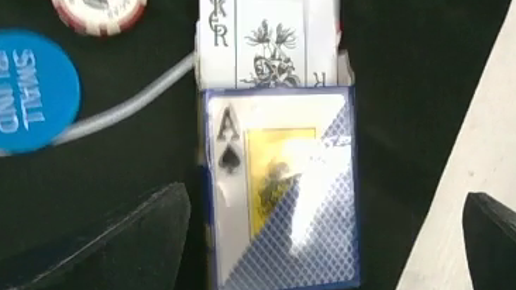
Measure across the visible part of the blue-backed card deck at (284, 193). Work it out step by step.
True span ≈ 6.4 cm
Edges: (209, 197), (356, 191)
Span in the image = sqrt((356 - 209)^2 + (197 - 191)^2) = 147 px
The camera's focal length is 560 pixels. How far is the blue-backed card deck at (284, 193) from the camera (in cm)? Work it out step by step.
Distance = focal length * true span / span in the image = 560 * 6.4 / 147 = 24.4 cm
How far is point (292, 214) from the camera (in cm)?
24.1
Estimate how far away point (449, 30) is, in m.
0.299
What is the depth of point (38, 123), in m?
0.229
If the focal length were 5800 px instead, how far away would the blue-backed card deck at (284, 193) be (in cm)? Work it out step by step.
Distance = focal length * true span / span in the image = 5800 * 6.4 / 147 = 252.5 cm
